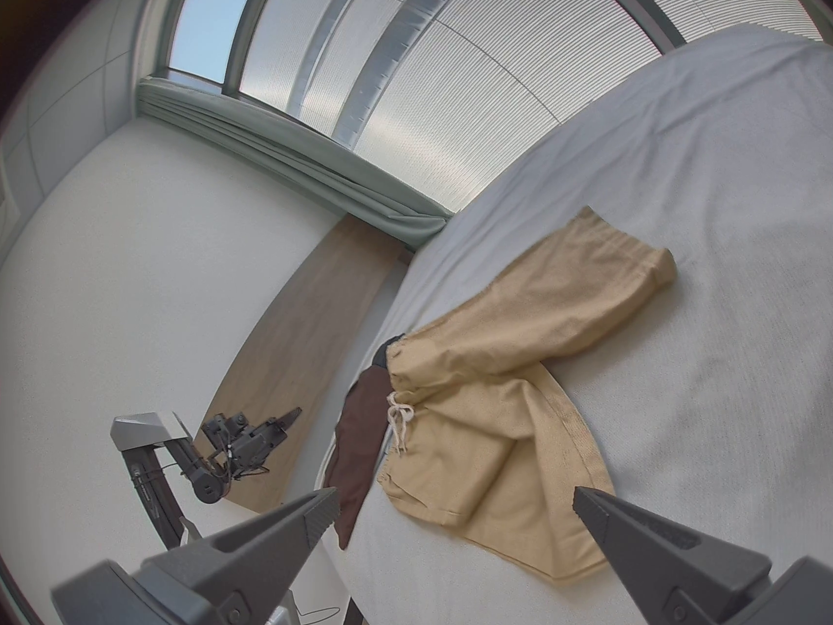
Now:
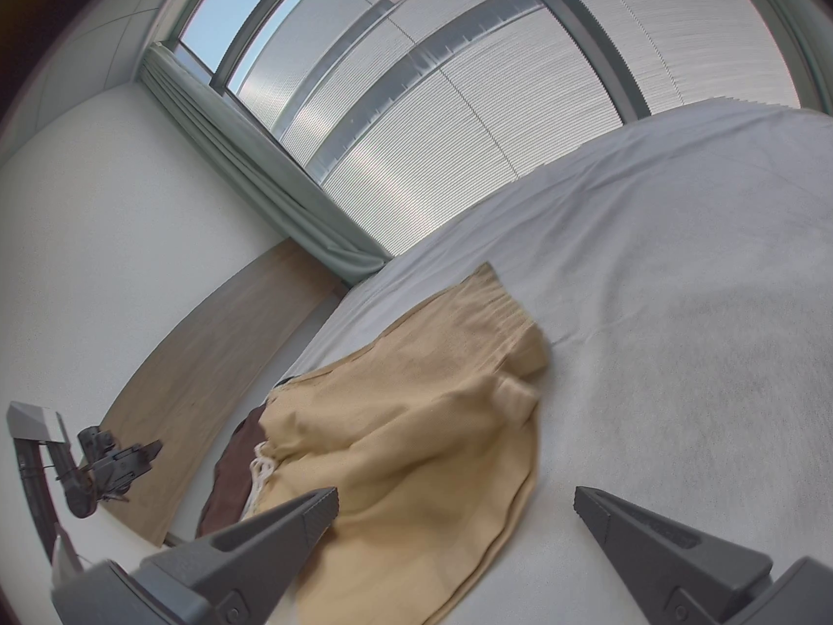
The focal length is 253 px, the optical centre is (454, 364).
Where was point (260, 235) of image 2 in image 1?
[318, 218]
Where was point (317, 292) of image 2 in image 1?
[385, 261]
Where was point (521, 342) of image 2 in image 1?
[660, 261]
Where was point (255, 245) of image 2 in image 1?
[317, 228]
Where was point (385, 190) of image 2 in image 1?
[433, 150]
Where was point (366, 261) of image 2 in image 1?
[427, 222]
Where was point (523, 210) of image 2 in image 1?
[596, 153]
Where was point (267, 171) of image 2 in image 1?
[312, 156]
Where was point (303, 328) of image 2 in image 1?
[380, 296]
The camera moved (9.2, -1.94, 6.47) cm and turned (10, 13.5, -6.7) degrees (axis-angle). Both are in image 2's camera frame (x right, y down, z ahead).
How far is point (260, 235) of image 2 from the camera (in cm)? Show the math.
In image 1: (318, 218)
Lens distortion: too large to triangulate
Depth ≈ 103.1 cm
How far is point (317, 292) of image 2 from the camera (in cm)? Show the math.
In image 1: (385, 261)
Lens distortion: too large to triangulate
Depth ≈ 121.6 cm
